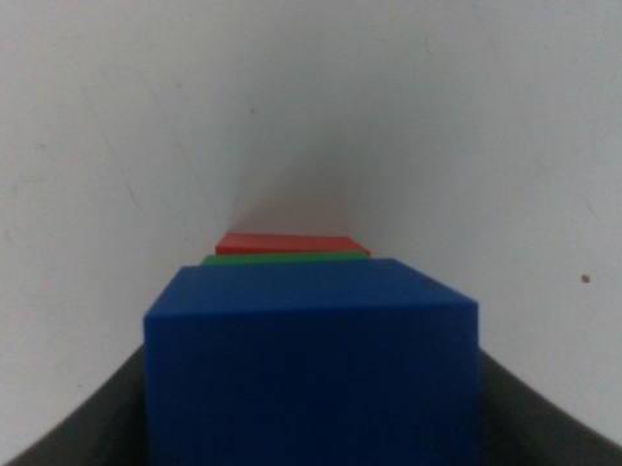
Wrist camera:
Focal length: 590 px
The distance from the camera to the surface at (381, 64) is 9 inches.
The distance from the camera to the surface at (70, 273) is 9 inches.
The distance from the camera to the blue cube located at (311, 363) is 4 inches.
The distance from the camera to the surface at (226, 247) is 9 inches.
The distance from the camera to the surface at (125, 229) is 9 inches.
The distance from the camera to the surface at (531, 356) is 10 inches.
